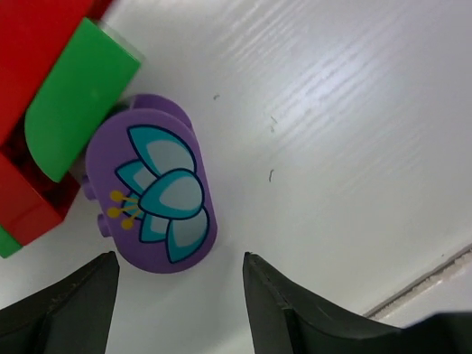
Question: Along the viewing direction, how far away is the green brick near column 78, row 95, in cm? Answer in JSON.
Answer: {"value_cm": 10.4}

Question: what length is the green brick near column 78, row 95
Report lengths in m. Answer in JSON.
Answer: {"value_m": 0.044}

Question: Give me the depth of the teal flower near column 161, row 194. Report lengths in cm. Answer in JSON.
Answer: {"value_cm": 12.2}

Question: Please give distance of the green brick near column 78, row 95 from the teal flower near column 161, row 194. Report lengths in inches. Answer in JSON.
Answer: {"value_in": 1.6}

